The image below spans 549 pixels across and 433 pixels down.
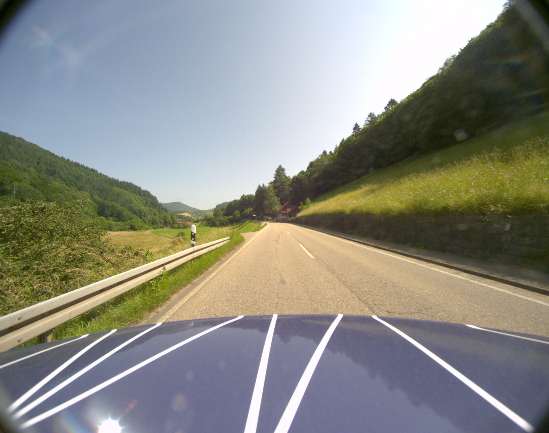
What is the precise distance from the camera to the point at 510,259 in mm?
5563

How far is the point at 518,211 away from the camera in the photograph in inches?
221

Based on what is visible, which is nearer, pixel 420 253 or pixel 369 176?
pixel 420 253

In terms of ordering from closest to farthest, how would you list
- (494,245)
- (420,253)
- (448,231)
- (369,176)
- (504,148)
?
(494,245) → (448,231) → (420,253) → (504,148) → (369,176)

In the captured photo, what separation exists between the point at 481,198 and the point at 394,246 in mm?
4354

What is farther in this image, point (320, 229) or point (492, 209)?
point (320, 229)

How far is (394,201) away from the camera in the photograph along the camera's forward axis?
477 inches

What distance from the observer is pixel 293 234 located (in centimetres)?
1991

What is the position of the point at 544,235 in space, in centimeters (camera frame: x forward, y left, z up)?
(498, -695, -43)

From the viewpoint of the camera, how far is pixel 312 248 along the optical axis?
10608 millimetres

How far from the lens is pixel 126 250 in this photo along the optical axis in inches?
226

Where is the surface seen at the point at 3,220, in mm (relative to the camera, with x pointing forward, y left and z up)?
(5059, 7147, -38)

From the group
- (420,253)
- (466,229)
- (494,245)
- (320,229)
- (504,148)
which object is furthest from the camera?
(320,229)

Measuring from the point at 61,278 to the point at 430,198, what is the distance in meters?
12.7

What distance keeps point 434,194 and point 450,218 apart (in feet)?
6.61

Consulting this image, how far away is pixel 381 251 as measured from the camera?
31.3 ft

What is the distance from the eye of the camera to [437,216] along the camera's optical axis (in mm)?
8314

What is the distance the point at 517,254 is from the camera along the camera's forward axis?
538cm

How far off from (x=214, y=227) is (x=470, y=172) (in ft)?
62.5

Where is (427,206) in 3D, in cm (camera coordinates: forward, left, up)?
(922, -724, 61)

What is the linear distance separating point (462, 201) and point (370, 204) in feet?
22.4

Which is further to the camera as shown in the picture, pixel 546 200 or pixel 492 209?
pixel 492 209

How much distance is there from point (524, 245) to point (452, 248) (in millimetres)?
2144
